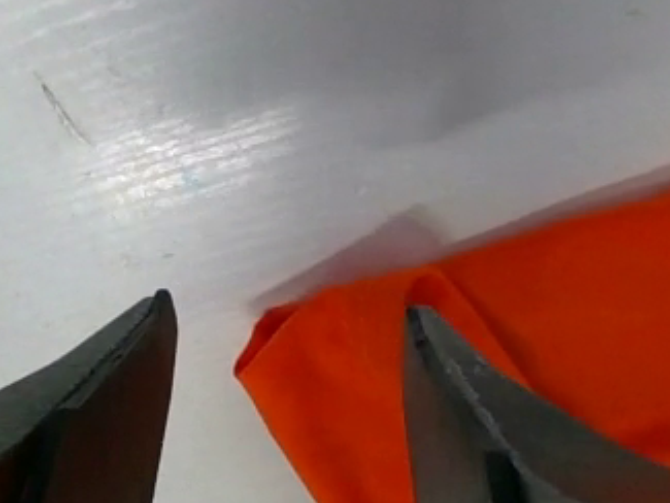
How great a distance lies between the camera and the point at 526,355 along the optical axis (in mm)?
215

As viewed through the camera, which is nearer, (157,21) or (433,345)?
(433,345)

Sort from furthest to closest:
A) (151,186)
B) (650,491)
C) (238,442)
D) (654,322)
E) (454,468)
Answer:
(238,442), (654,322), (151,186), (454,468), (650,491)

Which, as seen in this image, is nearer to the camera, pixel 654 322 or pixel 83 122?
pixel 83 122

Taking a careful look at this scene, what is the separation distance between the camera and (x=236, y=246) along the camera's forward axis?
197mm

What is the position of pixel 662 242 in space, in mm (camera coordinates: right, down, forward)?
(79, -2, 197)

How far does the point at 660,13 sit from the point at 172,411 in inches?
6.25

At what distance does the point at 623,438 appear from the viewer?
23.1 cm

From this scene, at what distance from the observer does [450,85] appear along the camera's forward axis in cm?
17.6

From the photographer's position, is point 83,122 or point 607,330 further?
point 607,330

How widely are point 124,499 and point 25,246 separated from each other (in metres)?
0.10

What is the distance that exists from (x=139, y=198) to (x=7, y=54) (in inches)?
1.69

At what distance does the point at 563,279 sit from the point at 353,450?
7.5cm

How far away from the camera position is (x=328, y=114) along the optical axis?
0.18m

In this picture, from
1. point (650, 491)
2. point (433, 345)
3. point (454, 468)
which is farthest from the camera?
point (433, 345)

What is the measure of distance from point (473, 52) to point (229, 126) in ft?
0.18

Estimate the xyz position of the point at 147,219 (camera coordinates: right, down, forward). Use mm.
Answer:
(-45, -8, 192)

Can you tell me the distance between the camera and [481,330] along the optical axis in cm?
20.8

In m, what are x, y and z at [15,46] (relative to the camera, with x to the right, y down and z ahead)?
(-0.068, -0.043, 0.167)

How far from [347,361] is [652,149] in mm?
91

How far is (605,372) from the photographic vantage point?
21.8 centimetres

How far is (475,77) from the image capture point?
0.573ft

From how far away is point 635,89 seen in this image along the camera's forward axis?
0.18 meters
